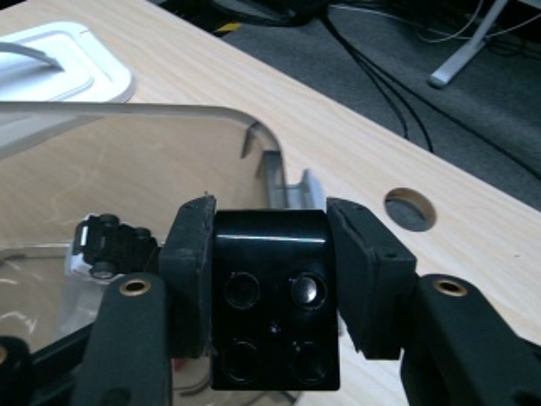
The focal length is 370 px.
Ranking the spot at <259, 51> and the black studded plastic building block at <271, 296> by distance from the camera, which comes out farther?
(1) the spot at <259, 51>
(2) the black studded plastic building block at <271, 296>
(1) the spot at <259, 51>
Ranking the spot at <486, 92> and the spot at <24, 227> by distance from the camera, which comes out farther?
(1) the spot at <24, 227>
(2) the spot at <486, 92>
(2) the spot at <486, 92>
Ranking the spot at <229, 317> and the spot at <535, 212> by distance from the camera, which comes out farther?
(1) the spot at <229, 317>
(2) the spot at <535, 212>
(2) the spot at <535, 212>
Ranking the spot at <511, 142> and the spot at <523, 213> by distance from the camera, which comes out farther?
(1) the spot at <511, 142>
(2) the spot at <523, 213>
(1) the spot at <511, 142>
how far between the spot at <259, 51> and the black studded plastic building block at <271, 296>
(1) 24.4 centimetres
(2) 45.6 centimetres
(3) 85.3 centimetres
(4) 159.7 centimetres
(4) 159.7 centimetres
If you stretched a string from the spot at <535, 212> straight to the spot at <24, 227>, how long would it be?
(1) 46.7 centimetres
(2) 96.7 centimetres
(1) 46.7 centimetres
